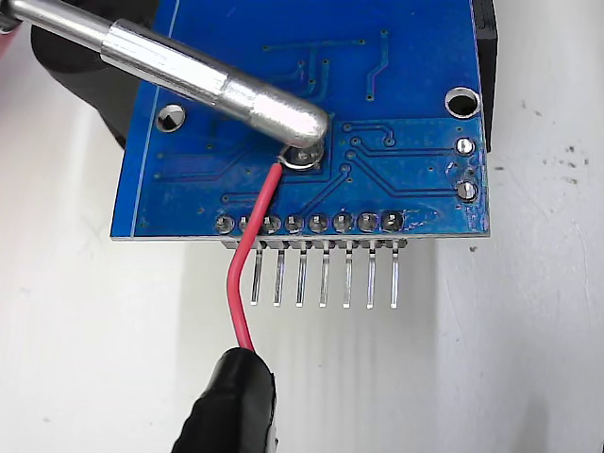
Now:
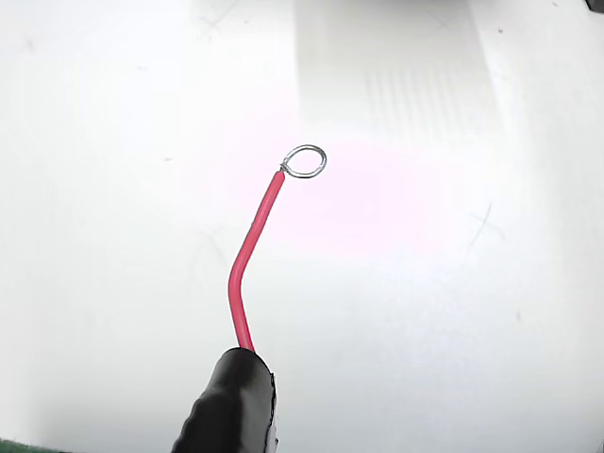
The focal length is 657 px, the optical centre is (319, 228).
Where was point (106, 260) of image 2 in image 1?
out of view
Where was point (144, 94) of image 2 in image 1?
[22, 327]
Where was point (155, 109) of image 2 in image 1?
[31, 351]
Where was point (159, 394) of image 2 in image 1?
out of view
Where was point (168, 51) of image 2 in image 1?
[46, 264]
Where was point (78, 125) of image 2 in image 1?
out of view
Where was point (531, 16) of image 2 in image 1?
[533, 201]
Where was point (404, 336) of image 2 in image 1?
out of view
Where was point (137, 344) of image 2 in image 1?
out of view
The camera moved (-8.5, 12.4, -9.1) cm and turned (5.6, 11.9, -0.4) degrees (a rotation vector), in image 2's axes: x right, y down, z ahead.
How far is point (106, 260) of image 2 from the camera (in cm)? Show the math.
In image 1: out of view, so can't triangulate
Depth ≈ 25.4 cm
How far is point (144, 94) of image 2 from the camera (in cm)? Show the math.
In image 1: (22, 327)
Lens distortion: too large to triangulate
Depth ≈ 29.1 cm
